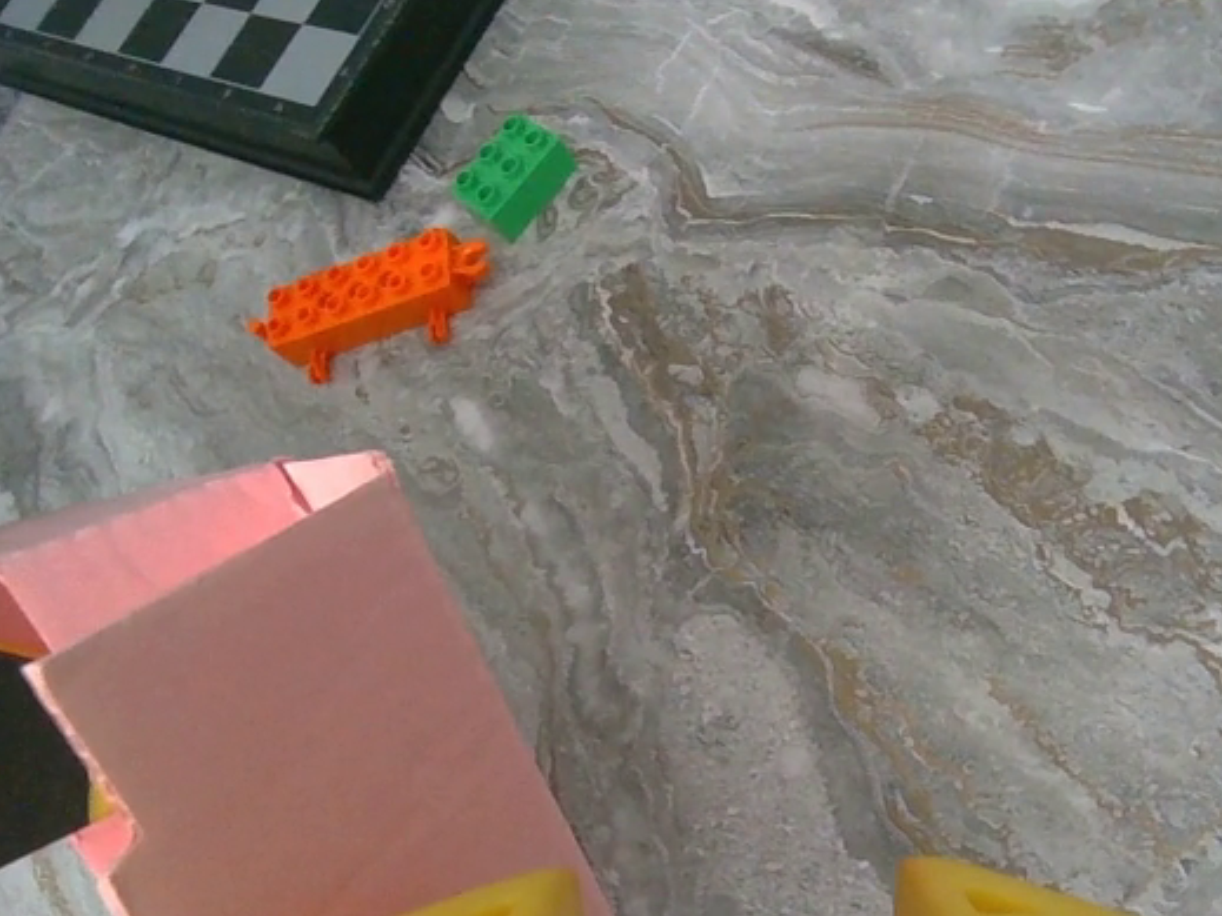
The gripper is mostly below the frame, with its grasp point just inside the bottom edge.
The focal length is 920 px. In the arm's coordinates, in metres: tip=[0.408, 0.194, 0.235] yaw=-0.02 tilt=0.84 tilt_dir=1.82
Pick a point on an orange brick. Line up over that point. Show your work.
Orange brick: at (361, 300)
Spot straight below the gripper: (932, 903)
Offset right in the picture ≈ -0.221 m
Offset up in the picture ≈ 0.252 m
Picture right, in the arm's axes = (cos(yaw), sin(yaw)) = (cos(-0.02), sin(-0.02)) = (1.000, -0.020)
Picture up, in the arm's axes = (-sin(yaw), cos(yaw)) = (0.020, 1.000)
Move = offset right × picture right + offset up × picture up = -0.221 × (1.000, -0.020) + 0.252 × (0.020, 1.000) = (-0.216, 0.256) m
Target = tip + move = (0.408, 0.194) + (-0.216, 0.256) = (0.192, 0.450) m
Distance to move = √((-0.216)² + 0.256²) = 0.335 m
Lined up before the move (within 0.02 m)? 0.335 ≥ 0.02, so no
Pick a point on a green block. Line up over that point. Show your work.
Green block: at (523, 168)
Spot straight below the gripper: (932, 903)
Offset right in the picture ≈ -0.146 m
Offset up in the picture ≈ 0.304 m
Picture right, in the arm's axes = (cos(yaw), sin(yaw)) = (cos(-0.02), sin(-0.02)) = (1.000, -0.020)
Picture up, in the arm's axes = (-sin(yaw), cos(yaw)) = (0.020, 1.000)
Move = offset right × picture right + offset up × picture up = -0.146 × (1.000, -0.020) + 0.304 × (0.020, 1.000) = (-0.140, 0.307) m
Target = tip + move = (0.408, 0.194) + (-0.140, 0.307) = (0.268, 0.501) m
Distance to move = √((-0.140)² + 0.307²) = 0.337 m
Lined up before the move (within 0.02 m)? 0.337 ≥ 0.02, so no
